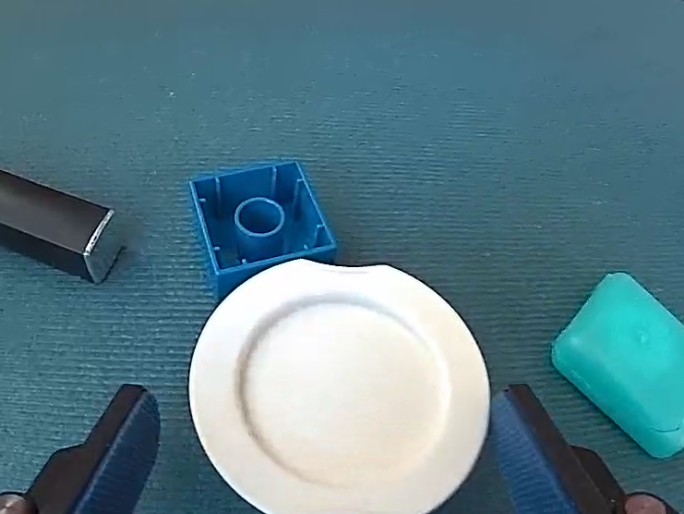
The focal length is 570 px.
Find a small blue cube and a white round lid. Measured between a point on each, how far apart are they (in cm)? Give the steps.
Small blue cube: at (260, 214), depth: about 14.8 cm
White round lid: at (337, 385), depth: about 12.1 cm
Offset across the image: about 4.3 cm
Depth offset = 14.8 - 12.1 = 2.7 cm
Total distance = sqrt(offset across the image^2 + depth offset^2) = sqrt(4.3^2 + 2.7^2) = 5.1 cm
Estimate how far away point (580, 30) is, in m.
0.284
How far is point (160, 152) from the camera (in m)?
0.185
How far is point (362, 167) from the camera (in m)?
0.191
